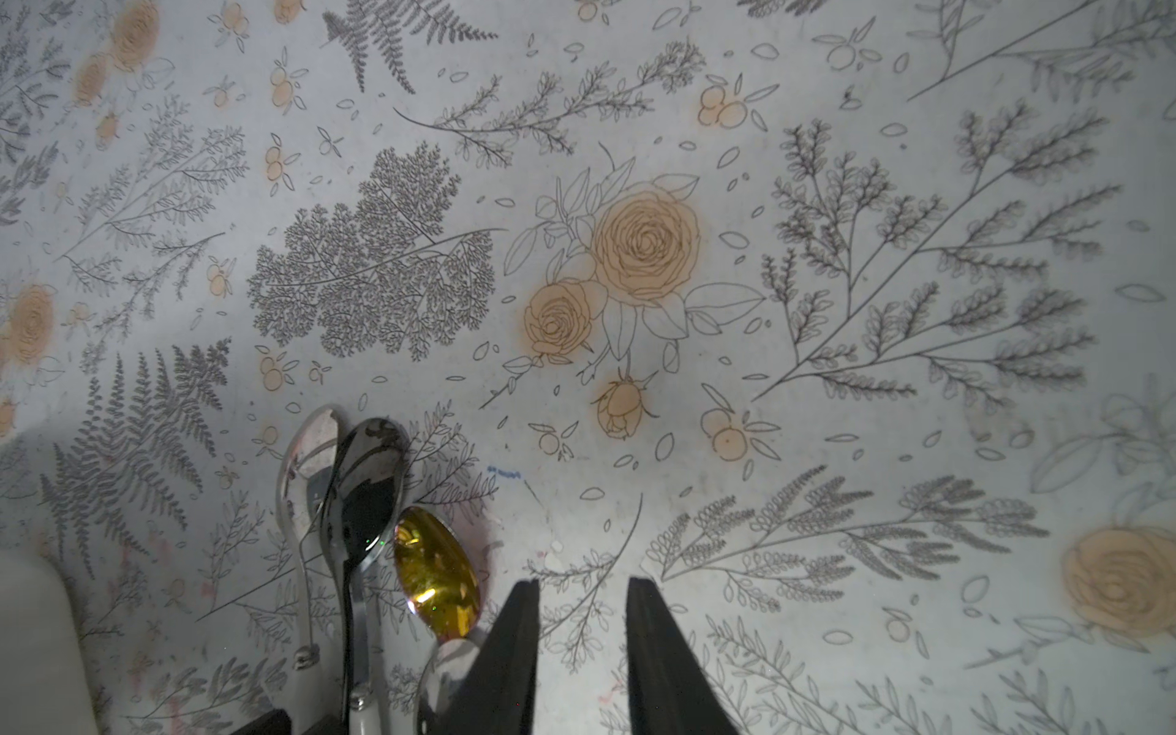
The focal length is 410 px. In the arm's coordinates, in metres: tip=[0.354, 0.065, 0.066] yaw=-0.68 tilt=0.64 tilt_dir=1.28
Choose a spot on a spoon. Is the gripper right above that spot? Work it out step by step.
Spoon: pixel (369, 463)
Spot straight below the gripper: (624, 542)
Gap right in the image ≈ -0.101 m
Gap up in the image ≈ 0.024 m
Image right, in the arm's axes = (cos(yaw), sin(yaw)) = (cos(-0.68), sin(-0.68)) = (0.778, -0.629)
Image up, in the arm's axes = (-sin(yaw), cos(yaw)) = (0.629, 0.778)
Move = gap right × image right + gap up × image up = -0.101 × (0.778, -0.629) + 0.024 × (0.629, 0.778) = (-0.063, 0.082) m
New position = tip + move = (0.354, 0.065) + (-0.063, 0.082) = (0.291, 0.147) m
Distance to move = √((-0.063)² + 0.082²) = 0.103 m
Lined up (within 0.02 m)? 0.103 ≥ 0.02, so no
